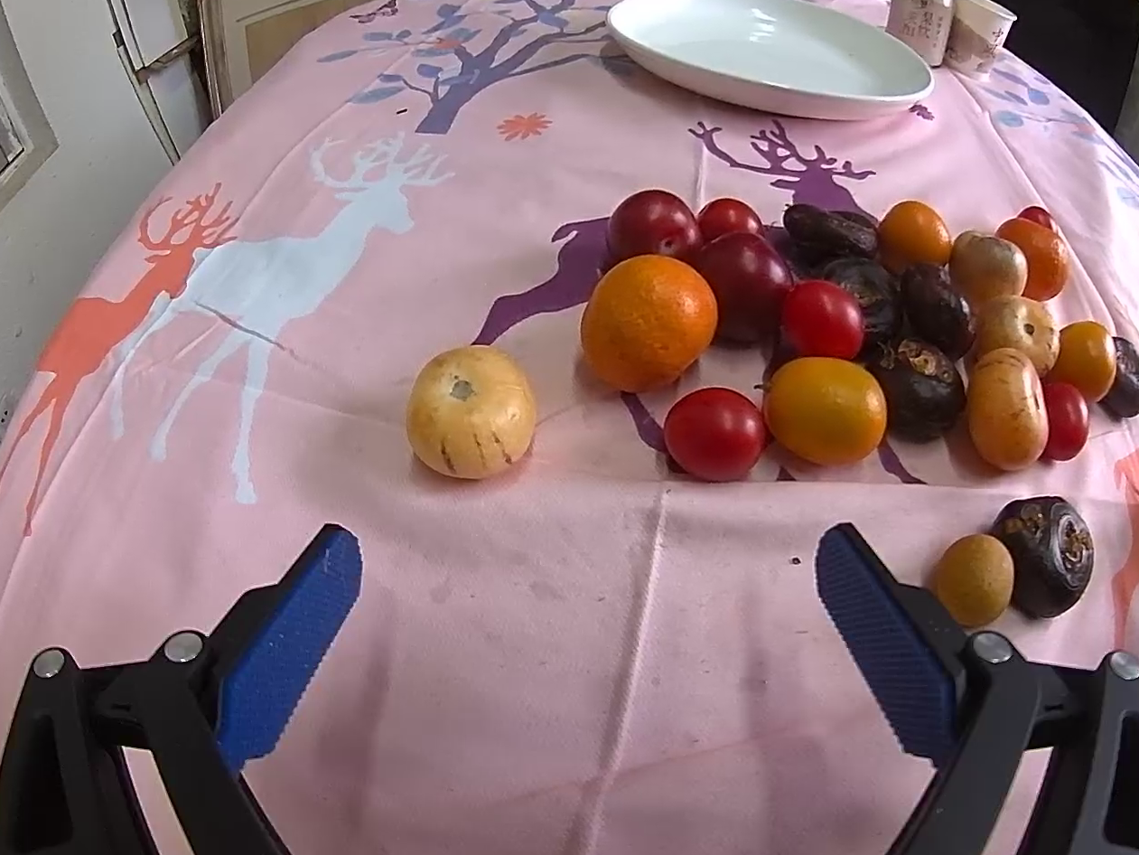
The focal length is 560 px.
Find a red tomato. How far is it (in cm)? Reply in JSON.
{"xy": [713, 427], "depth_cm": 16.1}
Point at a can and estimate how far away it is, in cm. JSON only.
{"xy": [923, 6], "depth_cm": 36.2}
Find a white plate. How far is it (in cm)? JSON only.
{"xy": [768, 51], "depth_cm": 38.7}
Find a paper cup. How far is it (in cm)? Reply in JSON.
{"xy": [979, 31], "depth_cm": 35.7}
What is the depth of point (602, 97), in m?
0.332
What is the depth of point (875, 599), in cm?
8.1
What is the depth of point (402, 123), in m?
0.328
